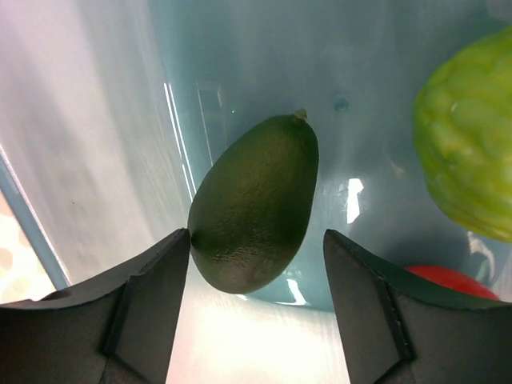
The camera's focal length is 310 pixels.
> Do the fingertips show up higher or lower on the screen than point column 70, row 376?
higher
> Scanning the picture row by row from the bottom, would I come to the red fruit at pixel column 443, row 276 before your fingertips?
yes
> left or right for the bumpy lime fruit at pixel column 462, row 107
right
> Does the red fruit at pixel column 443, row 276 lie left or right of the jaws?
right
